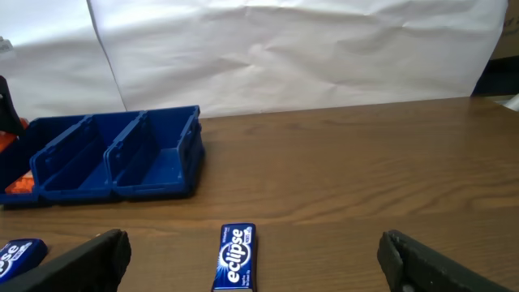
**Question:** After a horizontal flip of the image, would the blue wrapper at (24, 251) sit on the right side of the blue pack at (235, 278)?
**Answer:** yes

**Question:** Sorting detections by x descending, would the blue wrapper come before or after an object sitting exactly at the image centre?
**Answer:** after

